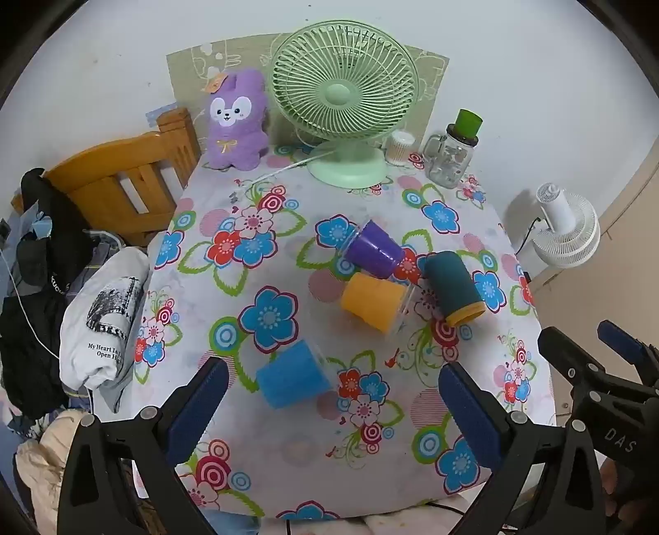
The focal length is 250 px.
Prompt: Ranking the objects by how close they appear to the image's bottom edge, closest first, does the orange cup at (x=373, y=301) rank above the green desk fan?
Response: yes

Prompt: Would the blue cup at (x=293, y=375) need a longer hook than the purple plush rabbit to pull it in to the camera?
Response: no

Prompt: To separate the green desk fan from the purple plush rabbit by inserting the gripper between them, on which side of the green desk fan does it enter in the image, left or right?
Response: left

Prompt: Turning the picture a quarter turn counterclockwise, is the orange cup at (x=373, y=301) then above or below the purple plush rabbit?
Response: above

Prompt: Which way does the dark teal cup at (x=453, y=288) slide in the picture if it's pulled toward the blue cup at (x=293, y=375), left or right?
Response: left

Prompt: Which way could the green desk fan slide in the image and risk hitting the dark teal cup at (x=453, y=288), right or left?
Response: right

